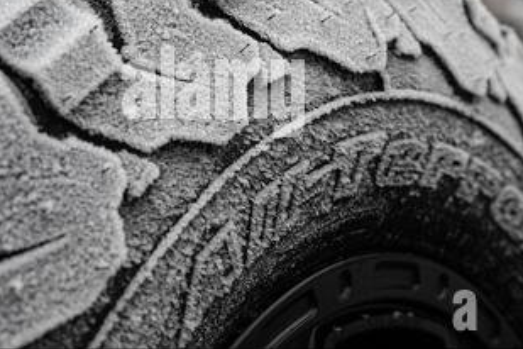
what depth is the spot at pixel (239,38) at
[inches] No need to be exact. 61 inches
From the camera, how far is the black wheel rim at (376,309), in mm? 1723 millimetres
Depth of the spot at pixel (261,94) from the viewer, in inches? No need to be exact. 61 inches
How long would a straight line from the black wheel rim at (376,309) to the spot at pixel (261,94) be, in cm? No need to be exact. 38 centimetres
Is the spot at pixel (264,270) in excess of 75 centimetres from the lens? yes
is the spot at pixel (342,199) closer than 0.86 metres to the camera no
